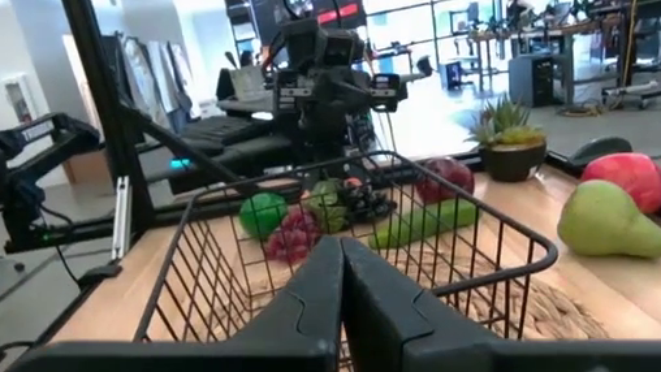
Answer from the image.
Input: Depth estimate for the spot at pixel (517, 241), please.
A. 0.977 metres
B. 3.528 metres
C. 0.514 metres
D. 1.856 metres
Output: C. 0.514 metres
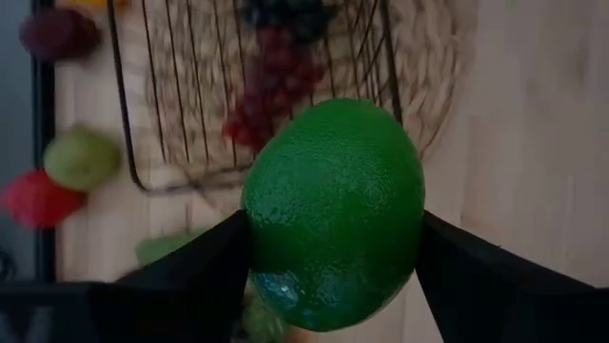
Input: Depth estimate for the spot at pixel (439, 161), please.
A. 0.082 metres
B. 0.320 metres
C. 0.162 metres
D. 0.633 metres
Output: B. 0.320 metres
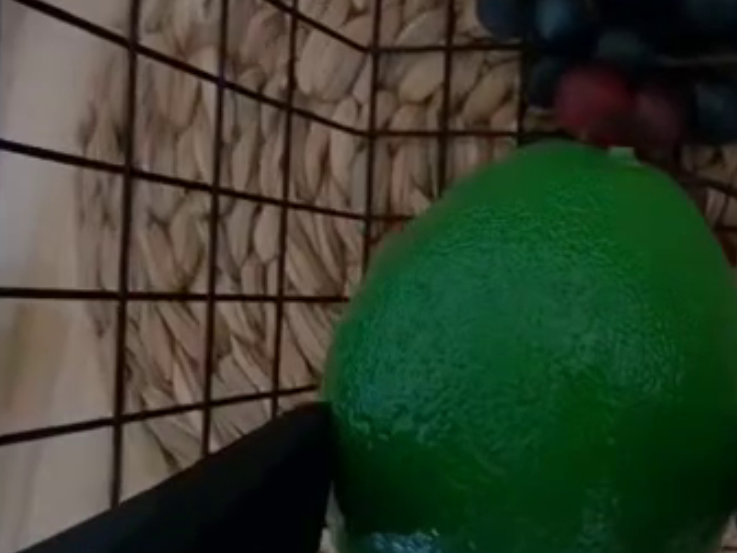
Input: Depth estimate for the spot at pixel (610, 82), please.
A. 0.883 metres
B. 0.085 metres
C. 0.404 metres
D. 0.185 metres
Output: D. 0.185 metres
